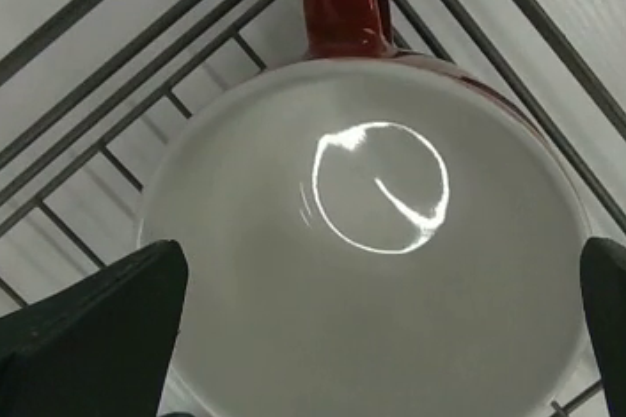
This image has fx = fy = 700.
Suppose the dish rack at x=18, y=181 doesn't move. Would the gripper need to move left to come in line with it?
A) Yes B) No
A)
Which horizontal direction in the frame leads the dish rack at x=18, y=181 to the big red patterned cup?
A) left B) right
B)
